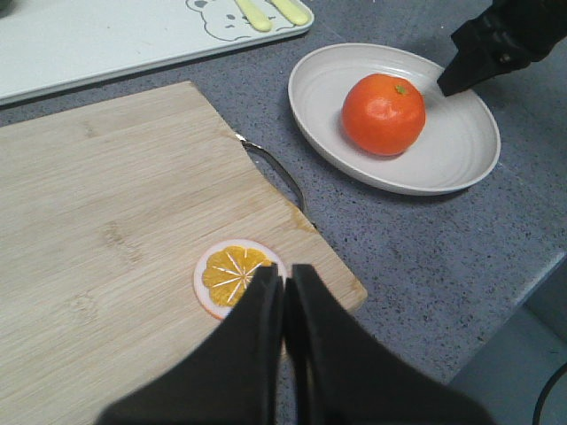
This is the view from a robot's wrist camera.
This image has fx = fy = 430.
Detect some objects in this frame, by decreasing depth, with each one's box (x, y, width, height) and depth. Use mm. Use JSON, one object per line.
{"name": "white plate", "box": [288, 43, 213, 153], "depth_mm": 420}
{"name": "white cutting board", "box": [0, 0, 314, 104], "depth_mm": 394}
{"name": "wooden cutting board", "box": [0, 83, 366, 342], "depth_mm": 286}
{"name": "orange slice", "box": [194, 239, 91, 80], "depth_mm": 267}

